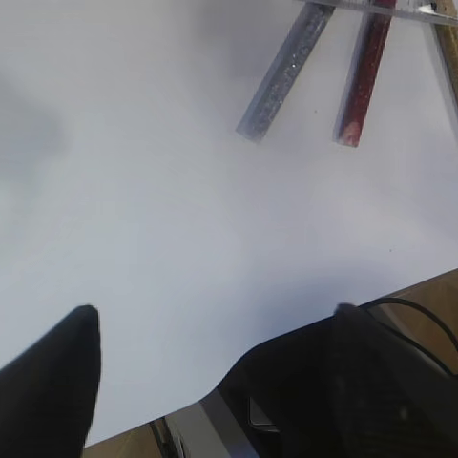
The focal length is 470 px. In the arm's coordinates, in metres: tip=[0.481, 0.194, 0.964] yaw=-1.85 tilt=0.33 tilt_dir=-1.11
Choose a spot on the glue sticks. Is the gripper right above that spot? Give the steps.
Glue sticks: at (364, 72)
Going straight down, the gripper lands at: (138, 219)
Gap right in the picture ~ 0.159 m
Gap up in the picture ~ 0.100 m
Picture right, in the arm's axes = (cos(yaw), sin(yaw)) = (cos(-1.85), sin(-1.85)) = (-0.276, -0.961)
Picture up, in the arm's axes = (-sin(yaw), cos(yaw)) = (0.961, -0.276)
Move = gap right * picture right + gap up * picture up = 0.159 * (-0.276, -0.961) + 0.100 * (0.961, -0.276) = (0.052, -0.180) m
New position = tip + move = (0.481, 0.194) + (0.052, -0.180) = (0.533, 0.014) m
Length of the move = sqrt(0.052**2 + (-0.180)**2) = 0.187 m
Lined up (within 0.02 m)? 0.187 >= 0.02, so no
